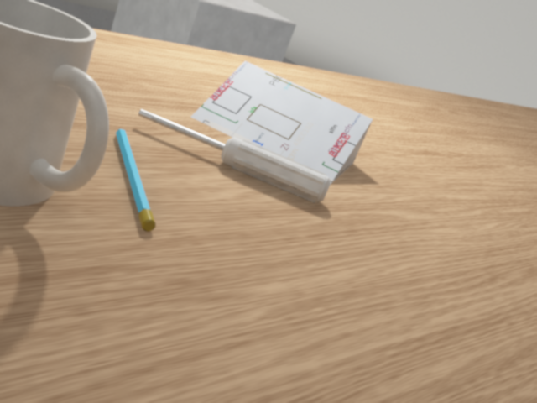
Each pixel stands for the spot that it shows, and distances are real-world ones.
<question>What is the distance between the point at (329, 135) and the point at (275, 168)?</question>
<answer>11.2 centimetres</answer>
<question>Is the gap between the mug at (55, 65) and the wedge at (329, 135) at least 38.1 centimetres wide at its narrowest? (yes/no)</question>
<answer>No</answer>
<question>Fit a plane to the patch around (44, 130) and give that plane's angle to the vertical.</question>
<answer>0°</answer>
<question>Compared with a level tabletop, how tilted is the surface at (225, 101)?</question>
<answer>28°</answer>
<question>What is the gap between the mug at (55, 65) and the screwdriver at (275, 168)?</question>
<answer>12.1 centimetres</answer>
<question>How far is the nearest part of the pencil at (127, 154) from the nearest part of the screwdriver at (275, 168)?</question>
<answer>2.7 centimetres</answer>
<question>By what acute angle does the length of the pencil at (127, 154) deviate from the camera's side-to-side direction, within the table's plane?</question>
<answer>71°</answer>
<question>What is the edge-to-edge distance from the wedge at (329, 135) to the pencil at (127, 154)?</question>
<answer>10.3 centimetres</answer>
